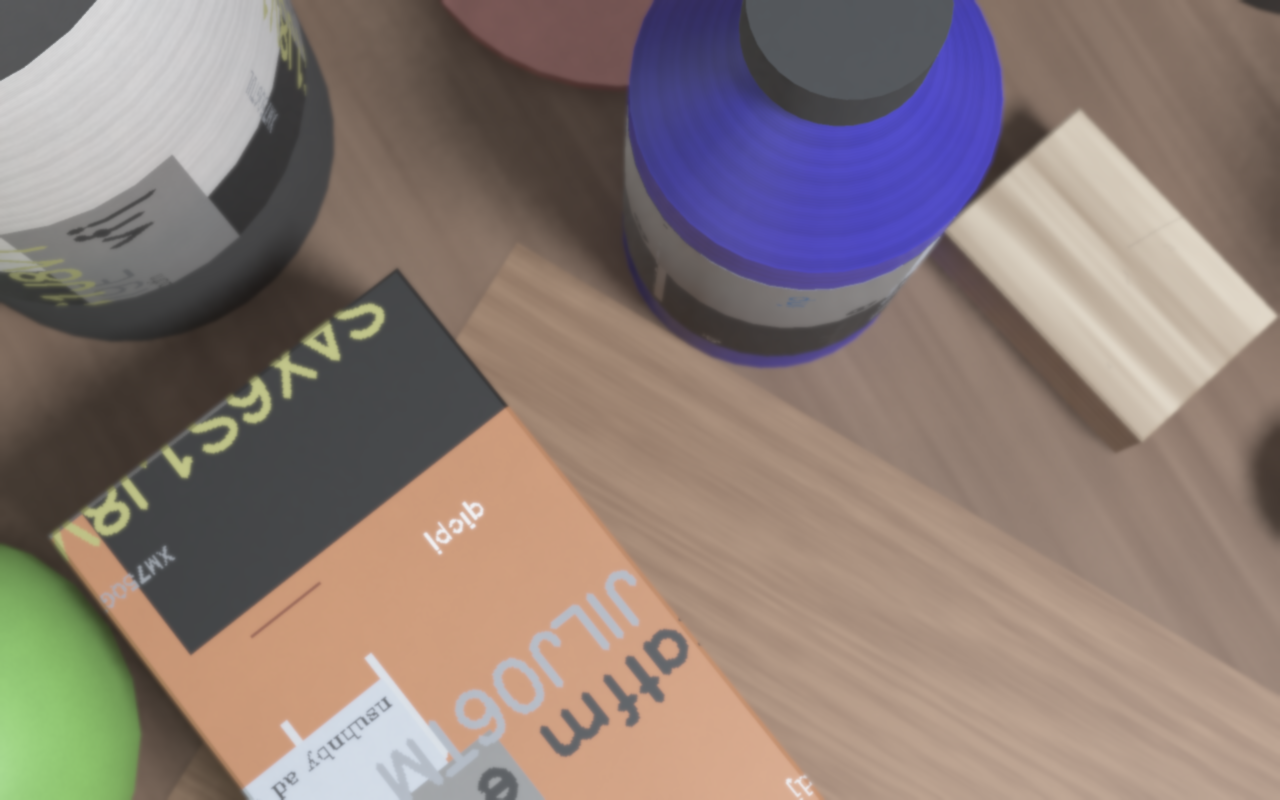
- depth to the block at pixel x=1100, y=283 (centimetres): 37.9
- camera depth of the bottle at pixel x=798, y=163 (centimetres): 28.6
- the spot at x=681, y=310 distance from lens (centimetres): 36.9
